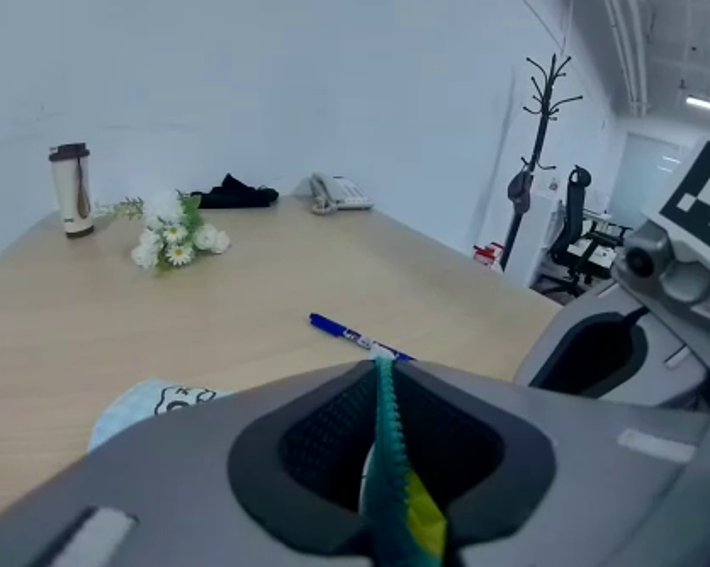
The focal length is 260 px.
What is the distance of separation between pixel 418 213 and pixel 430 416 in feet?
4.127

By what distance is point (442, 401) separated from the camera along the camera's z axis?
74 millimetres

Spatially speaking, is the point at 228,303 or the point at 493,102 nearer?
the point at 228,303

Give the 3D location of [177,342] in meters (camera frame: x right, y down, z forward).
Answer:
(-0.192, 0.068, 0.258)

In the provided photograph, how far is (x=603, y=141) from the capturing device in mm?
2279

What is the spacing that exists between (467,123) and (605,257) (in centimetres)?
167.7

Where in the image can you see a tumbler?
(70,185)

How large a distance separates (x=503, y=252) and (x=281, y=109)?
1.541 meters

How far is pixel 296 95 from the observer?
69.2 cm

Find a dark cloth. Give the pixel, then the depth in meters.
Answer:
(238, 192), 0.704 meters

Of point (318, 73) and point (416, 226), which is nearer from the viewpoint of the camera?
point (318, 73)

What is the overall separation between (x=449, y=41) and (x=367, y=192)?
852 millimetres

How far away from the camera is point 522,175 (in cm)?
124.4

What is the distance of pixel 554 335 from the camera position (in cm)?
12.9

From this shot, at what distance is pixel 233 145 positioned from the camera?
2.240ft

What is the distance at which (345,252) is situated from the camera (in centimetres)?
50.5

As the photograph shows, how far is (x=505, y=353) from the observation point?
0.290 metres

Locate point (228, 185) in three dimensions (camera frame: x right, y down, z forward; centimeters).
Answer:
(-39.8, -28.8, 72.5)

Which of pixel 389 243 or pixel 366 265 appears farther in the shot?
pixel 389 243
